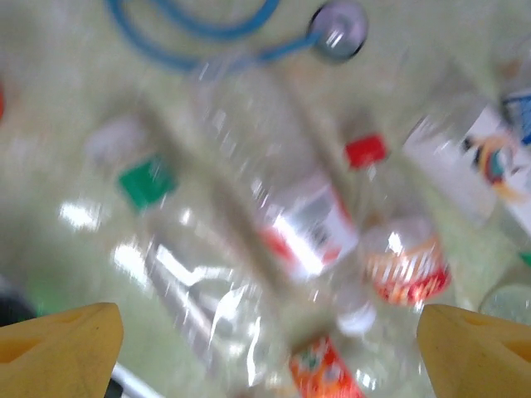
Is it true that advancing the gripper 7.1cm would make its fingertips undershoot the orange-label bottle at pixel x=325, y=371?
Yes

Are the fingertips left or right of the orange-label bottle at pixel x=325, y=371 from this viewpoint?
Left

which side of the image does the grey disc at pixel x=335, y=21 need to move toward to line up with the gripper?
Left

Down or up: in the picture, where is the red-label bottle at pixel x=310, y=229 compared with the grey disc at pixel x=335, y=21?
Down

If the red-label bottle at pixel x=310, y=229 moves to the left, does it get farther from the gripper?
No

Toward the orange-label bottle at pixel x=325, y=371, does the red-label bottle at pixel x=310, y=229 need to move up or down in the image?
Down

